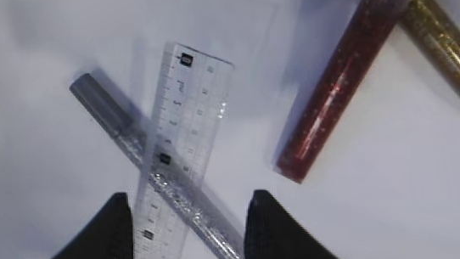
1. If this photo were rotated a full 360 degrees, would the silver stick at (129,132) end up to the right or left of the red stick at (358,64)?
left
2. If you had to point to where the silver stick at (129,132) isn't, would you point right or left of centre?
right
3. To slip past the gold stick at (426,17) without contact, should the gripper travel along the left or right part of the frame?
left
4. Sweeping your gaze down the frame from its upper edge, which would you notice first, the silver stick at (129,132) or the gold stick at (426,17)?
the gold stick
5. If the robot must leave behind whichever item appears nearer the top of the photo, which of the ruler at (180,149) or the red stick at (358,64) does it take?
the ruler
6. Is the gripper's horizontal pixel coordinate larger or smaller than the gold stick at (426,17)'s, when x is measured from the right edge of the camera image?
larger
